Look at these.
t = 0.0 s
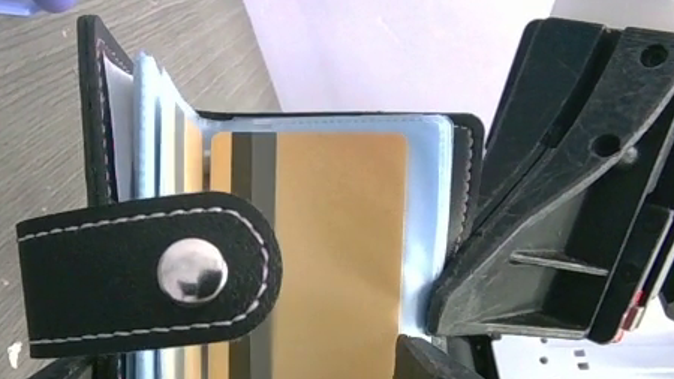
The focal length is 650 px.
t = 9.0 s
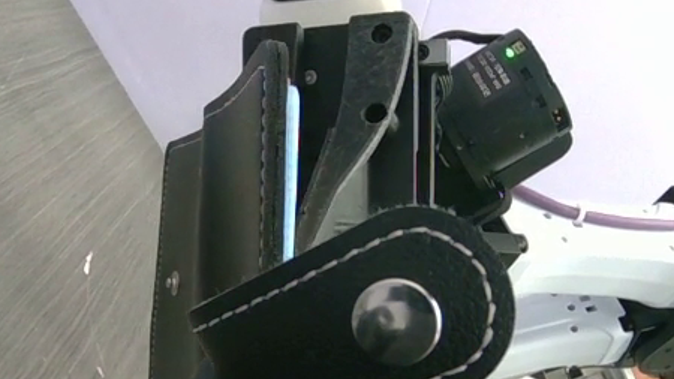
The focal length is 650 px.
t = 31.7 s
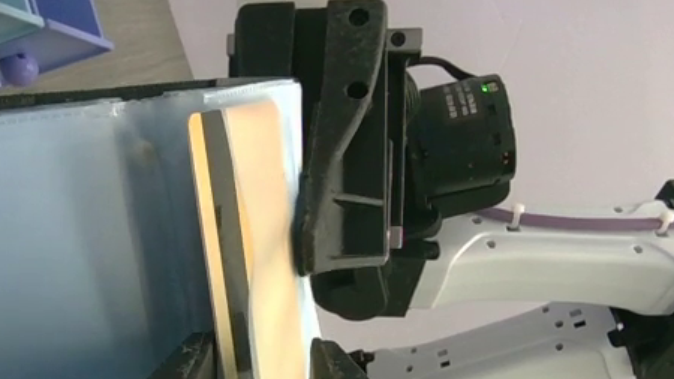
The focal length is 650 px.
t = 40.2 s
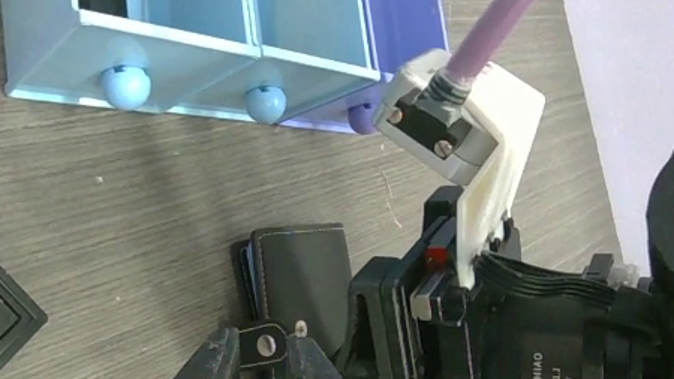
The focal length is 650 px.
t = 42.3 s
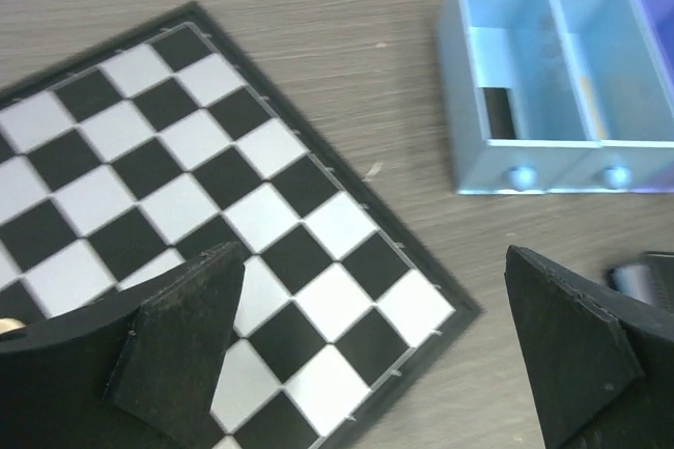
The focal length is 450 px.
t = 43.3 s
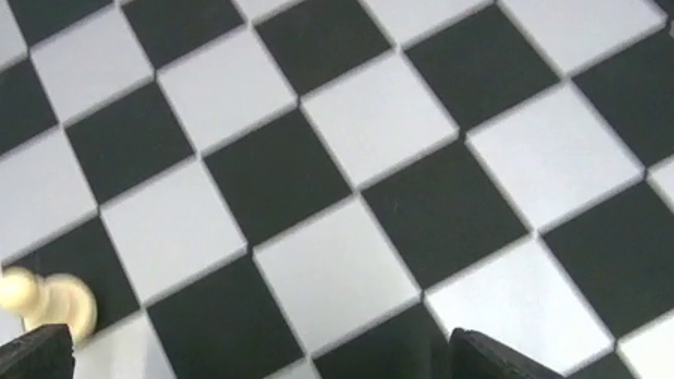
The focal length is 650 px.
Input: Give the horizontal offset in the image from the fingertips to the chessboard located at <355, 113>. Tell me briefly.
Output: Best guess: 2.9 centimeters right.
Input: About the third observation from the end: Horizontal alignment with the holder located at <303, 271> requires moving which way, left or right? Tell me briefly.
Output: Hmm, right.
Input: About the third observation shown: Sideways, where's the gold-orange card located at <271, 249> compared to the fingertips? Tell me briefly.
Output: 0.3 centimeters right, roughly.
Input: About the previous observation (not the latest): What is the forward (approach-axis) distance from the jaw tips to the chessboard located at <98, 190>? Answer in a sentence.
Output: The chessboard located at <98, 190> is 10.2 centimeters ahead.
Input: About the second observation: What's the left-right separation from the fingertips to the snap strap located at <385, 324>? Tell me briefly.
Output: Estimate: 1.5 centimeters right.
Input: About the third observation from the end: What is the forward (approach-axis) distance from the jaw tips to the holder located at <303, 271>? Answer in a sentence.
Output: It's 12.9 centimeters.
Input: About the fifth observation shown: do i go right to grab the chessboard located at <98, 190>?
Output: no
